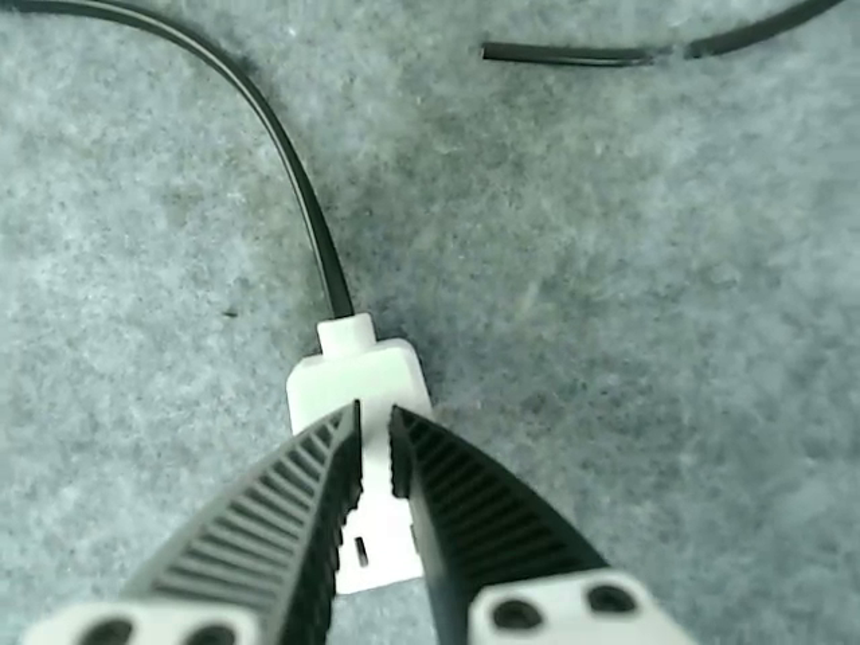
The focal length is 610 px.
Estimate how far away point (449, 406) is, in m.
0.137
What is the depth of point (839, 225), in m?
0.126
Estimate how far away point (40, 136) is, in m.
0.131
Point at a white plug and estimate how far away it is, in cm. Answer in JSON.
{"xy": [359, 368], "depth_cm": 12.4}
